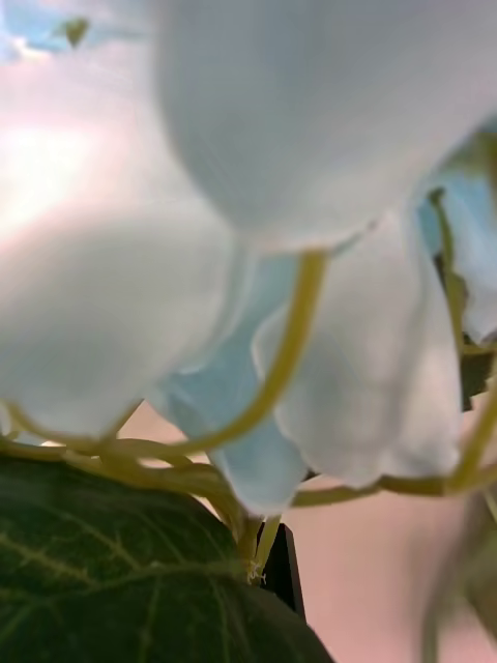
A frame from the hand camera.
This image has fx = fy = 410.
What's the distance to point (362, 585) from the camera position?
16.5 centimetres
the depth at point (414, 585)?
16.5 centimetres
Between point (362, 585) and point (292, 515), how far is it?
4.4 centimetres
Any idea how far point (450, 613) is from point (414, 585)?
2.1 centimetres
